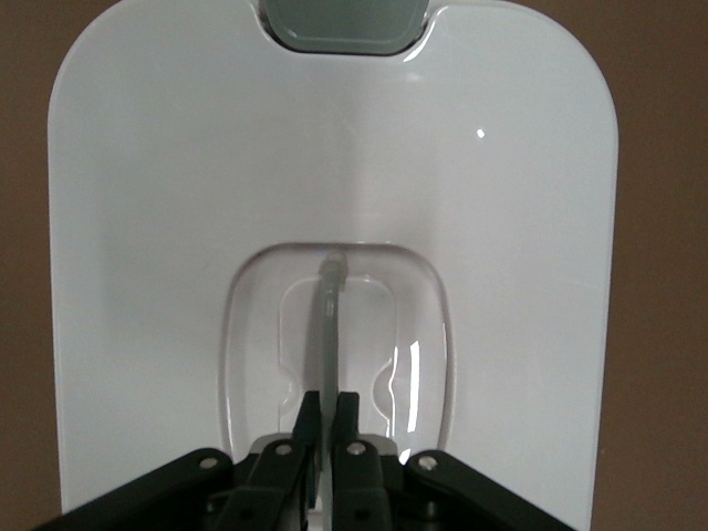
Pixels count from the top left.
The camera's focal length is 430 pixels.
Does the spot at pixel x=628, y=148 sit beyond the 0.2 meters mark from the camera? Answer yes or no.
yes
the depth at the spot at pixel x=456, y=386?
approximately 0.21 meters
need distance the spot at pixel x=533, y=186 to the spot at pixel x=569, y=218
approximately 0.02 meters
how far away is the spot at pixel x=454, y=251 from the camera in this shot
approximately 0.20 meters
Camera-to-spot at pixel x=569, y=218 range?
approximately 0.19 meters
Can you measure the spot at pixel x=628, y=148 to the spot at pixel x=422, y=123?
approximately 0.23 meters
